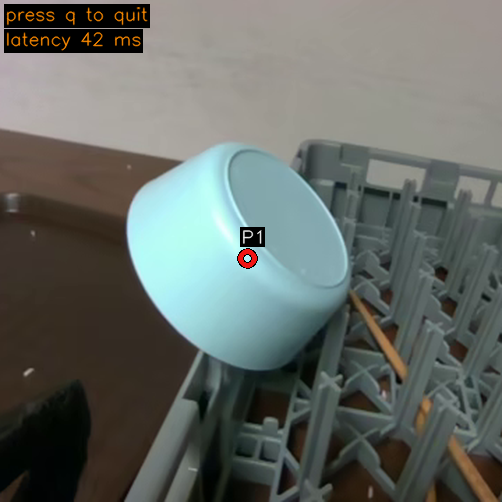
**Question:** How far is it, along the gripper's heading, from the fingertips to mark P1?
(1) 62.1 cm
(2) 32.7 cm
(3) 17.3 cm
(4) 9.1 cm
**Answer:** 4

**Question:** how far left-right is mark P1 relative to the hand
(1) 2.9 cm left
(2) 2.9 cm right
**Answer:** 1

